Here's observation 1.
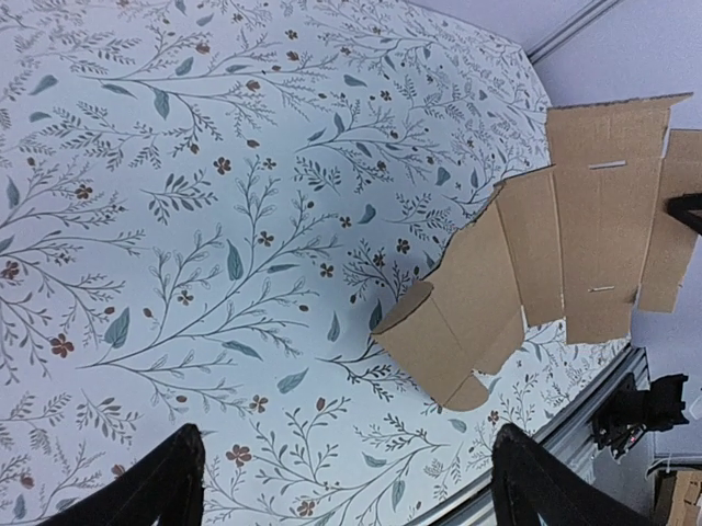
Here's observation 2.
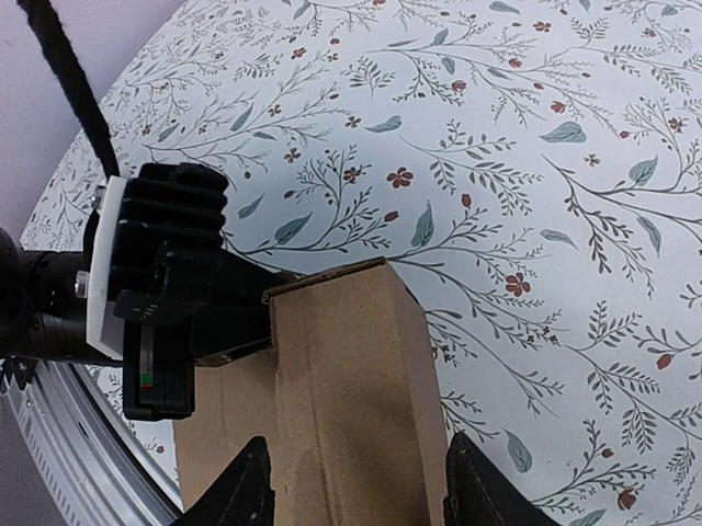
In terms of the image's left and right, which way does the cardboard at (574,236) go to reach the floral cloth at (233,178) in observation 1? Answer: left
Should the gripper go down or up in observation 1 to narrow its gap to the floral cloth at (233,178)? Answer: up
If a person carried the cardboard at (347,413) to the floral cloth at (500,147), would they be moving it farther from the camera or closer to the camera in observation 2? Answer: farther
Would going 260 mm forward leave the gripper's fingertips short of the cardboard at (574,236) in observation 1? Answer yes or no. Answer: no
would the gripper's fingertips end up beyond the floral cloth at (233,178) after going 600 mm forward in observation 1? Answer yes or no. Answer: yes
